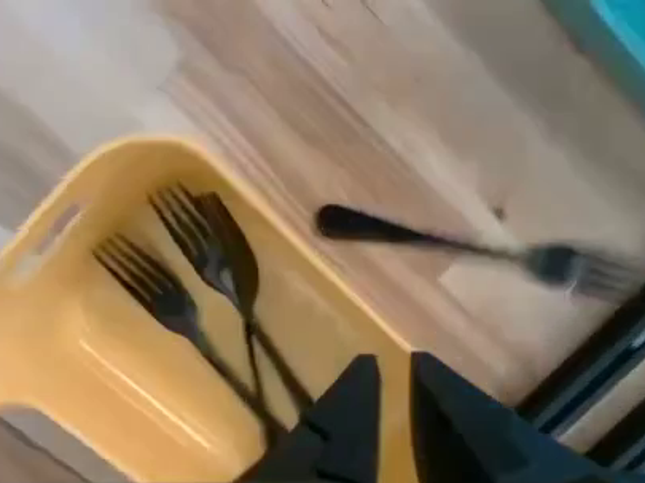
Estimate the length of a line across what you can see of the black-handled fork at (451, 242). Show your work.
Real size ≈ 18.3 cm
Edges: (316, 212), (635, 283)
Size in pixels = √((635 - 316)² + (283 - 212)²) = 327 px
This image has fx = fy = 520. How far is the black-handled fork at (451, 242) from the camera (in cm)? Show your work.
Distance = focal length · real size / size in pixels = 520 · 18.3 / 327 = 29.1 cm
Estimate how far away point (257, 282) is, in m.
0.274
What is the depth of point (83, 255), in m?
0.263
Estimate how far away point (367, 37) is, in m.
0.252
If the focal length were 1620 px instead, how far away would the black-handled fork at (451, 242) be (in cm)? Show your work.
Distance = focal length · real size / size in pixels = 1620 · 18.3 / 327 = 90.7 cm
